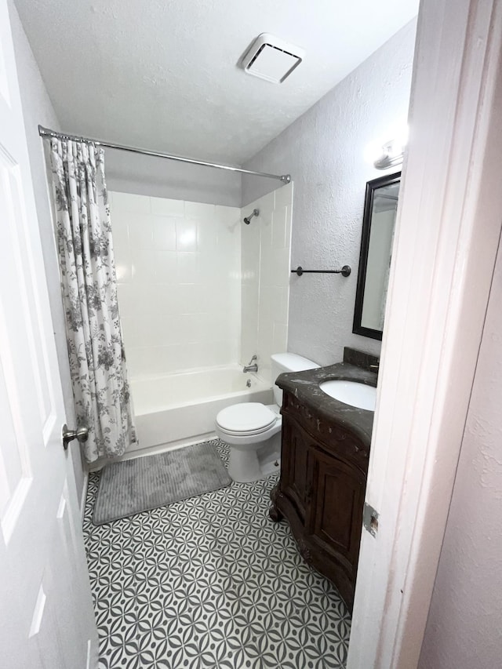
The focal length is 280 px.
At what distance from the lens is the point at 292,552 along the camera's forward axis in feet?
4.78

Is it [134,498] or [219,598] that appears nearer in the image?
[219,598]

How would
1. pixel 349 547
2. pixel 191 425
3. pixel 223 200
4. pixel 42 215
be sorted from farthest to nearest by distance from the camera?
pixel 223 200 > pixel 191 425 > pixel 42 215 > pixel 349 547

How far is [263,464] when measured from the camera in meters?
2.06

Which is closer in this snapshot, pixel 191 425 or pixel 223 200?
pixel 191 425

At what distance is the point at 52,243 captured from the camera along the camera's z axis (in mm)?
1540

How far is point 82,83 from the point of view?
156 cm

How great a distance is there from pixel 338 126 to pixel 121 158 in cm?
179

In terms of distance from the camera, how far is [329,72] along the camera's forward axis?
146 cm

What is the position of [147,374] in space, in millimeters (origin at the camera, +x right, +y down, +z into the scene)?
(-1037, 399, 2775)

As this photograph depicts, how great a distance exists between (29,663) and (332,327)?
164 centimetres

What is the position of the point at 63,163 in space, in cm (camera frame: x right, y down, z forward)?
(-106, -97, 158)

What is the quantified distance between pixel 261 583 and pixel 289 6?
2.48 meters

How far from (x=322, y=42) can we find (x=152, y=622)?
8.66ft

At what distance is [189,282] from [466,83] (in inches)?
101

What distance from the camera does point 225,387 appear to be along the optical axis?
120 inches

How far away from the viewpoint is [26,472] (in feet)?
1.71

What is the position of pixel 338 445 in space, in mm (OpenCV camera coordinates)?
(335, 427, 1066)

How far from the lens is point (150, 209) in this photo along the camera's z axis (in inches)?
99.3

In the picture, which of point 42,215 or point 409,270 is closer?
point 409,270

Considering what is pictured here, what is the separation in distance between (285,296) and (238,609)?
1.79 m

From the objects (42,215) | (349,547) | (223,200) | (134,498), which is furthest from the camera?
(223,200)

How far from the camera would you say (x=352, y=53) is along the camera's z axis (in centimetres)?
133
